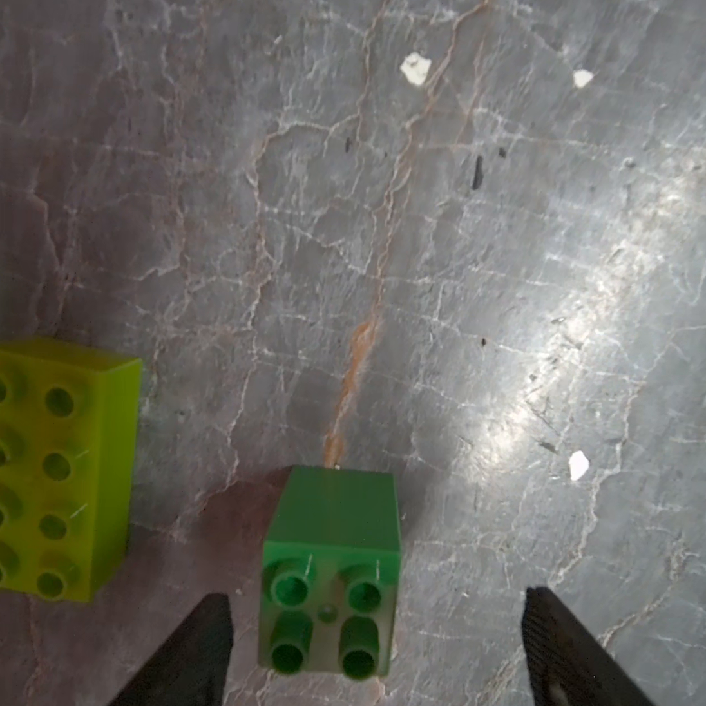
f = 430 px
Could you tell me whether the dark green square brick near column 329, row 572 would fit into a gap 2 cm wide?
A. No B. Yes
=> A.
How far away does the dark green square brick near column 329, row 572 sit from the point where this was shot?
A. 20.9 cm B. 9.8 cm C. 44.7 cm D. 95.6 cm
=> B.
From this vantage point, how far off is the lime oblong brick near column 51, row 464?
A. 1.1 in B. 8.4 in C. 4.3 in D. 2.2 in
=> C.
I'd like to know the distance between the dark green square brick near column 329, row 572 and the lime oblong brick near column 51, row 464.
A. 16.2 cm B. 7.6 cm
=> B.
